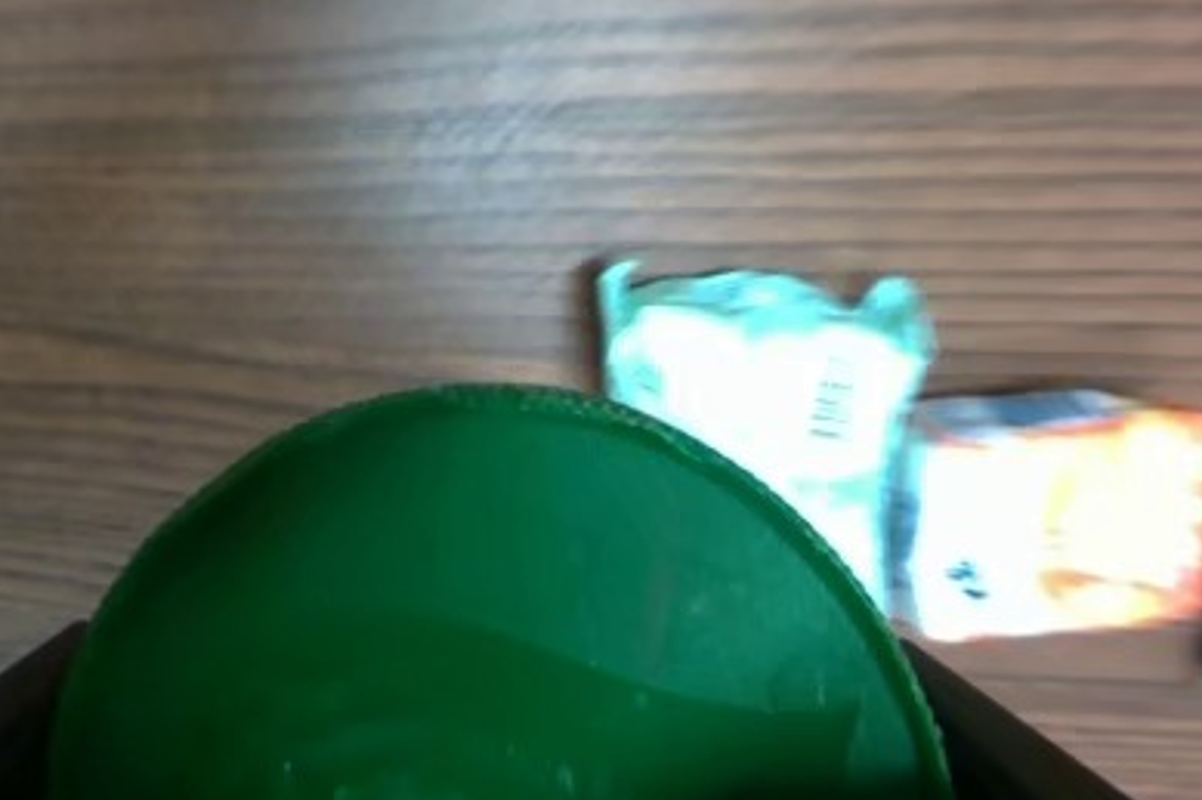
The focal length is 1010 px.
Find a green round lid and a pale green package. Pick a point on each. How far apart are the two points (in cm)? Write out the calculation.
Green round lid: at (492, 653), depth ≈ 6.7 cm
Pale green package: at (780, 372), depth ≈ 23.2 cm
Difference across the image ≈ 6.9 cm
Depth difference = 23.2 - 6.7 = 16.5 cm
Straight-line distance = √(difference across the image² + depth difference²) = √(6.9² + 16.5²) = 17.9 cm
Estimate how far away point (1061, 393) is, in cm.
25.1
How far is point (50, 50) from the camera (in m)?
0.205
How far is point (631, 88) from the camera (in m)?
0.226
